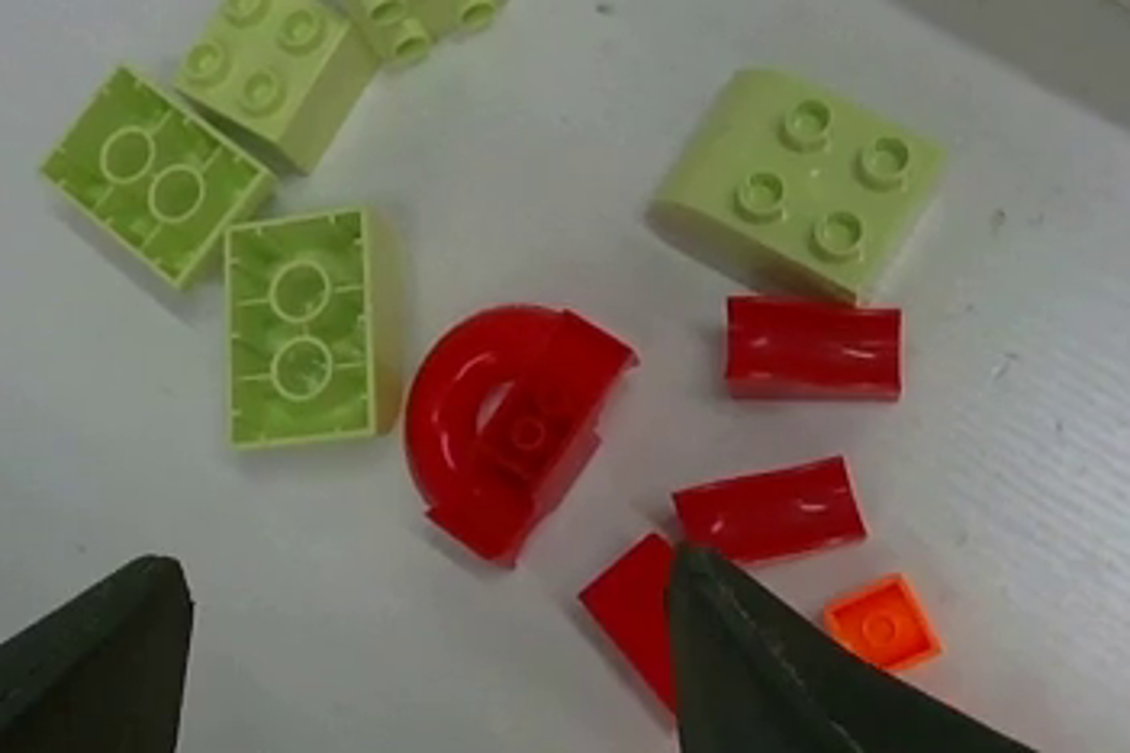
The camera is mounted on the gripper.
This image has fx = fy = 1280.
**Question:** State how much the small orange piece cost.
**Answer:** Can't tell from the photo.

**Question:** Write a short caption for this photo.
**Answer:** Toy building blocks scattered beneath a gripper

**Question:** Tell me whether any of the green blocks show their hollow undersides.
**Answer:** Yes, some green blocks are turned so their hollow undersides show.

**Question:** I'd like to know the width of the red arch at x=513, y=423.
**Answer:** 1.5 inches.

